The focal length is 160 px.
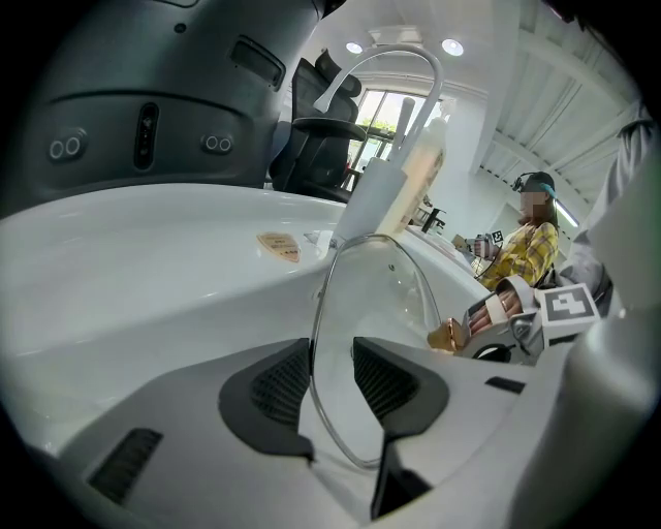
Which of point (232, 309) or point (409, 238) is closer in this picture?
point (232, 309)

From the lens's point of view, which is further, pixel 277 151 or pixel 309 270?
pixel 277 151

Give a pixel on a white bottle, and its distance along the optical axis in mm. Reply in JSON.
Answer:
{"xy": [413, 175], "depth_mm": 229}

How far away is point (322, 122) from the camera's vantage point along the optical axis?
12.73 inches

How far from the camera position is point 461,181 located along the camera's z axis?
8.537 feet

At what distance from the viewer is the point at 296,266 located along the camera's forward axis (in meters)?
0.130

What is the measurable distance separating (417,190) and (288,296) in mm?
272

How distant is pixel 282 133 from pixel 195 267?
26.77 inches

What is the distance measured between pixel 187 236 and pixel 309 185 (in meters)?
0.518

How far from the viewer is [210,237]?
10.2 cm

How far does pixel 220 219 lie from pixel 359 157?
5.330 m

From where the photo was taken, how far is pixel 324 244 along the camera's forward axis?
0.583 feet

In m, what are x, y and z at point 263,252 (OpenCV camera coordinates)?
(-0.054, -0.009, 0.122)

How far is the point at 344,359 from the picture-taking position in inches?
9.17

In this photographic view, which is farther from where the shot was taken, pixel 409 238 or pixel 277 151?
pixel 277 151

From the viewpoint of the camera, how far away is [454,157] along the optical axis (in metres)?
2.572

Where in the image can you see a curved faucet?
[435,75]

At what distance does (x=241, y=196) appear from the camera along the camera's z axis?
13.6 centimetres

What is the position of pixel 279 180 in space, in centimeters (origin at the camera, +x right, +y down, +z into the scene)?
(-21.4, -35.2, 59.4)
